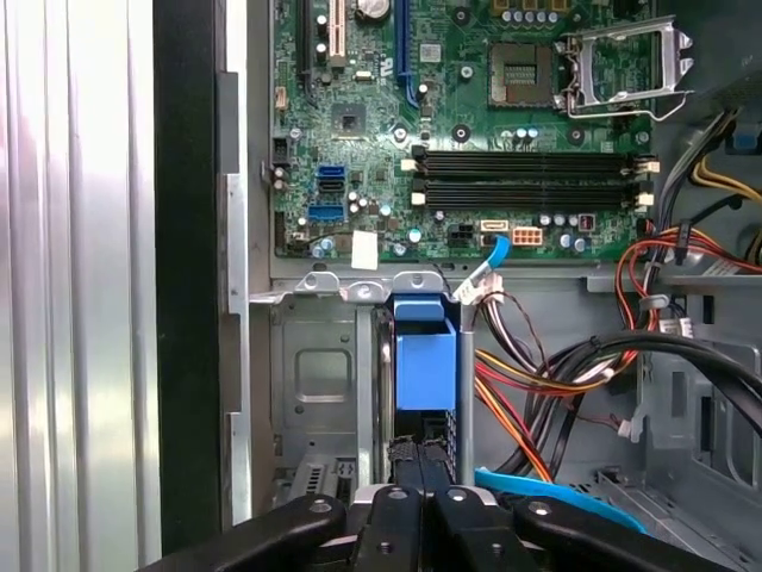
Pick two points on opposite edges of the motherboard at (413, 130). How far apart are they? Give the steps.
Physical span: about 24.2 cm
Opposite edges: (274, 130), (650, 130)
Span in the image = 650 - 274 = 376 px
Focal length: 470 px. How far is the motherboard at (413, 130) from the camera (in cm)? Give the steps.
Distance = focal length * physical span / span in the image = 470 * 24.2 / 376 = 30.2 cm
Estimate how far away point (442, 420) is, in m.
0.17
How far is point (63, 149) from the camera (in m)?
0.31
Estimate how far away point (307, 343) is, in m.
0.32
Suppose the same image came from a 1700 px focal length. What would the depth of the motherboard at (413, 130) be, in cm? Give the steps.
Distance = focal length * physical span / span in the image = 1700 * 24.2 / 376 = 109.4 cm
